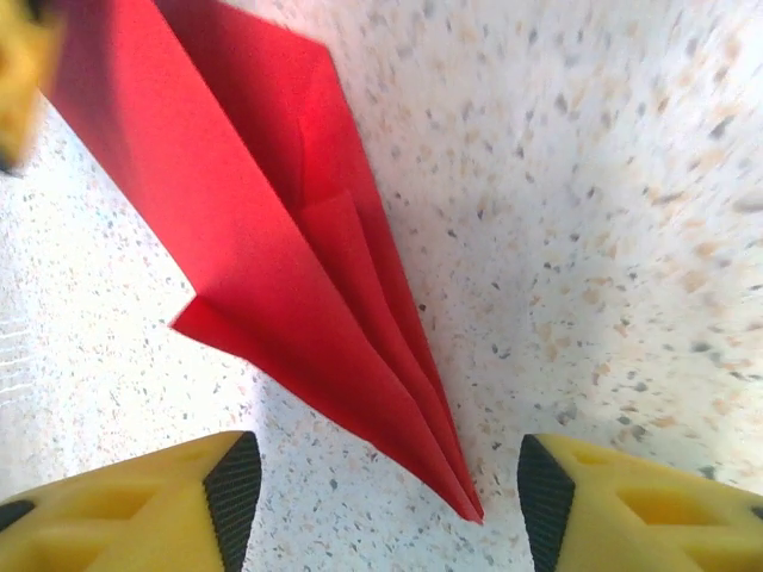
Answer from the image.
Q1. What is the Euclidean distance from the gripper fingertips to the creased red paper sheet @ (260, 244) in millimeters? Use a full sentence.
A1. Measured at the fingertips, my distance to the creased red paper sheet is 77mm.

